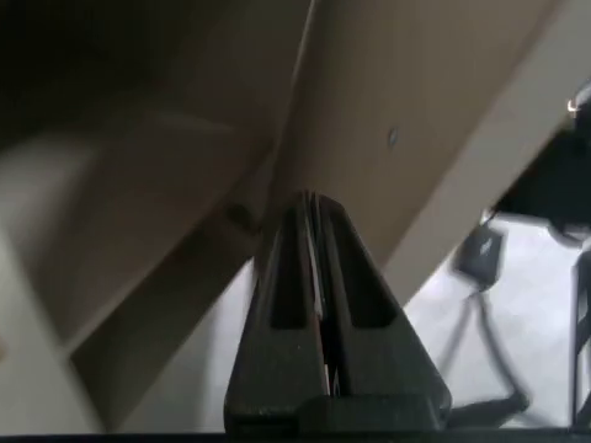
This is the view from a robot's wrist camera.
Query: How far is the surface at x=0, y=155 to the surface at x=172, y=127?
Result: 0.203 meters
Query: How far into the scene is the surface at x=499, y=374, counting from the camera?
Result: 0.872 meters
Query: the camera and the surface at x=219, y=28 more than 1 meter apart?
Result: No
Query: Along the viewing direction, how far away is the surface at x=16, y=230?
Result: 0.375 meters
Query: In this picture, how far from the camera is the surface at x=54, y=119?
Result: 0.504 meters
